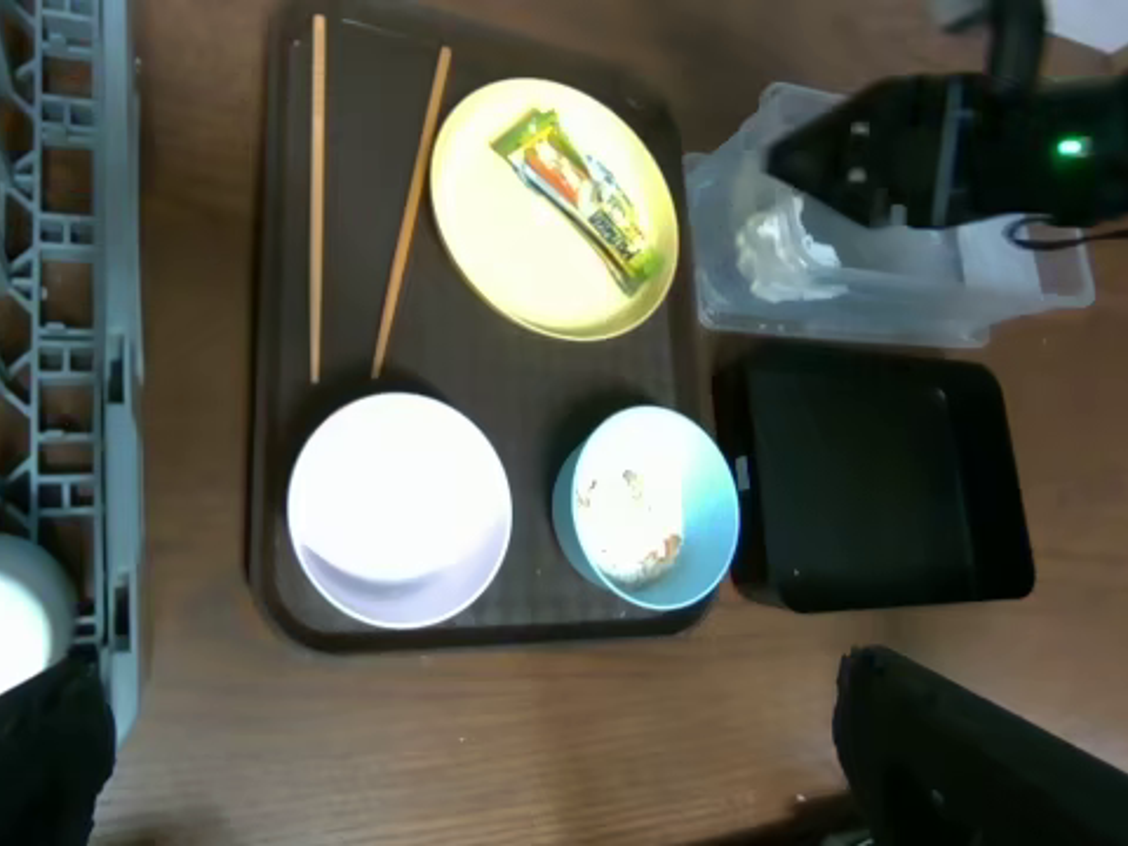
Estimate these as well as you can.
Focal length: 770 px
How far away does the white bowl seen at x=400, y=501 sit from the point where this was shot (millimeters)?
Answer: 431 millimeters, roughly.
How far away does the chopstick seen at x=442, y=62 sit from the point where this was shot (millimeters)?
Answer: 508 millimeters, roughly.
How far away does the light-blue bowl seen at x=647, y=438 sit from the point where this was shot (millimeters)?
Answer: 488 millimeters, roughly.
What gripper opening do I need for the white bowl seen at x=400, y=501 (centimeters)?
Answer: My estimate is 11.8 centimeters.
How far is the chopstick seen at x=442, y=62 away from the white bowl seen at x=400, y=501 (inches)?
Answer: Looks like 11.7 inches.
